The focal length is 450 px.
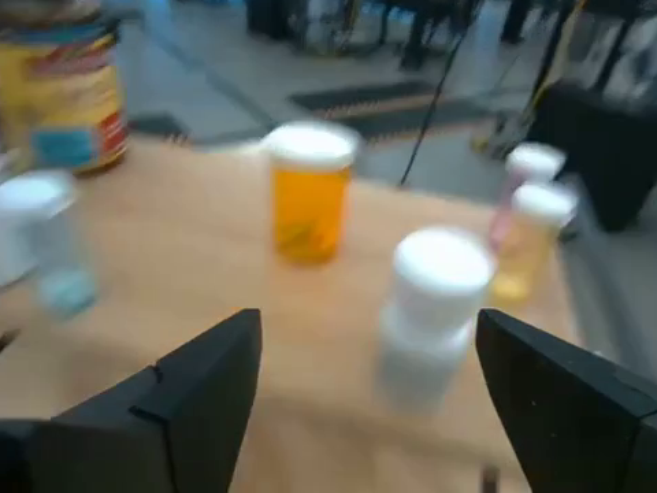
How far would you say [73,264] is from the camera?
0.649 feet

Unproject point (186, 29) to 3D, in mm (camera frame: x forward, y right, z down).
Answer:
(4487, -1437, -2203)

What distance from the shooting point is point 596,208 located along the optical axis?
80.77 inches

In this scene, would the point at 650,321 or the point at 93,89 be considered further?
the point at 650,321

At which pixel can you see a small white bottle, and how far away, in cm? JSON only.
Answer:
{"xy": [434, 312], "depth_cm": 15.3}

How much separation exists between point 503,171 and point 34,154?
2571 mm

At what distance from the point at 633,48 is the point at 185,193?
327.2 cm

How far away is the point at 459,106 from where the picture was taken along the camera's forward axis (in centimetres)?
339.3

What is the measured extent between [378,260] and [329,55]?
4.38m

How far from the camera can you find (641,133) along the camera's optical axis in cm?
182.5

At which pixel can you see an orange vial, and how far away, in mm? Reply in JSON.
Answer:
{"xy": [310, 192], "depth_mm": 219}

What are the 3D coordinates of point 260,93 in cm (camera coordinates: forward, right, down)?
(332.2, -50.7, -114.4)

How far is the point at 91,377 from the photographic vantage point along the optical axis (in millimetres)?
196

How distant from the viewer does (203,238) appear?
26.1 cm

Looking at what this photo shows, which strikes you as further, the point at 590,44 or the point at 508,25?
the point at 508,25

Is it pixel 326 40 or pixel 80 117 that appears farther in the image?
pixel 326 40

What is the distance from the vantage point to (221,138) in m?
2.65

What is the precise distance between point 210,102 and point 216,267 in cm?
315.5

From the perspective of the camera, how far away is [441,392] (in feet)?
0.58
